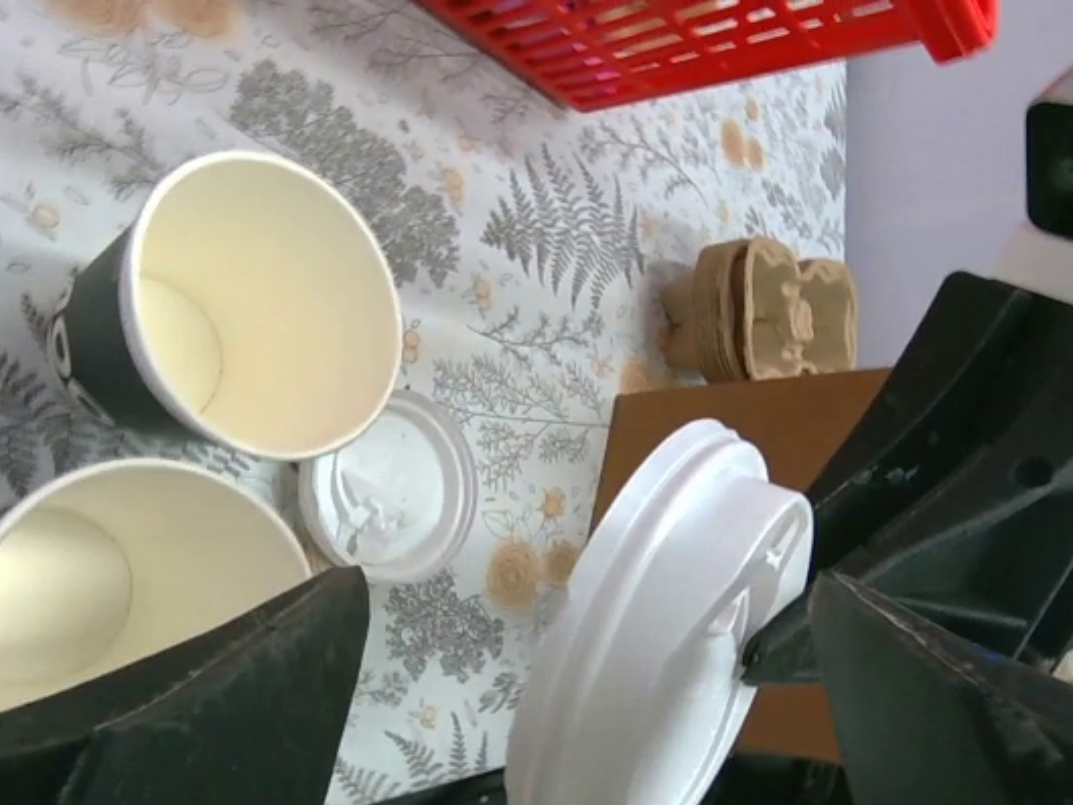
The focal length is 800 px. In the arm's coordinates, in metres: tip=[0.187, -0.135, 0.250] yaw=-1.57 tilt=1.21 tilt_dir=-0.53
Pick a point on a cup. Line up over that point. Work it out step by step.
Cup: at (236, 323)
Going straight down, the gripper lands at: (589, 590)
Gap right in the picture ≈ 0.038 m, ignoring height (the point only appears left of the landing spot because of the viewpoint)
Gap up in the picture ≈ 0.094 m
Picture right, in the arm's axes = (cos(yaw), sin(yaw)) = (cos(-1.57), sin(-1.57)) = (0.001, -1.000)
Picture up, in the arm's axes = (-sin(yaw), cos(yaw)) = (1.000, 0.001)
Move = gap right * picture right + gap up * picture up = 0.038 * (0.001, -1.000) + 0.094 * (1.000, 0.001) = (0.094, -0.038) m
New position = tip + move = (0.187, -0.135) + (0.094, -0.038) = (0.281, -0.173) m
Length of the move = sqrt(0.094^2 + (-0.038)^2) = 0.101 m
Already lined up (within 0.02 m)? 0.101 >= 0.02, so no
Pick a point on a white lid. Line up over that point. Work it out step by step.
White lid: at (390, 501)
Going straight down, the gripper lands at: (589, 590)
Gap right in the picture ≈ 0.118 m, ignoring height (the point only appears left of the landing spot because of the viewpoint)
Gap up in the picture ≈ 0.029 m
Picture right, in the arm's axes = (cos(yaw), sin(yaw)) = (cos(-1.57), sin(-1.57)) = (0.001, -1.000)
Picture up, in the arm's axes = (-sin(yaw), cos(yaw)) = (1.000, 0.001)
Move = gap right * picture right + gap up * picture up = 0.118 * (0.001, -1.000) + 0.029 * (1.000, 0.001) = (0.029, -0.118) m
New position = tip + move = (0.187, -0.135) + (0.029, -0.118) = (0.216, -0.253) m
Length of the move = sqrt(0.029^2 + (-0.118)^2) = 0.122 m
Already lined up (within 0.02 m)? 0.122 >= 0.02, so no
